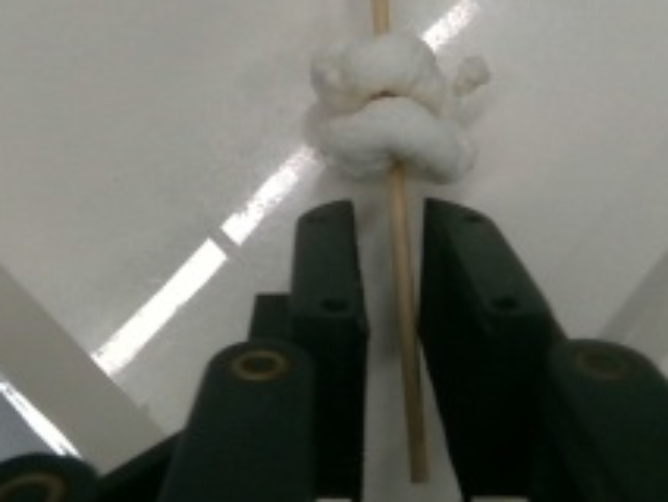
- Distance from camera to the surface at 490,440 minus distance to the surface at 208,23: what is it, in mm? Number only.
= -48
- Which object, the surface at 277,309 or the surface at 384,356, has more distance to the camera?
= surface at 384,356
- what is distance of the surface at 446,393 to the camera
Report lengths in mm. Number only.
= 83
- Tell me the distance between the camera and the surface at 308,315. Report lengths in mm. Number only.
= 74
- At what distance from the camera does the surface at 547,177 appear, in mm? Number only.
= 123
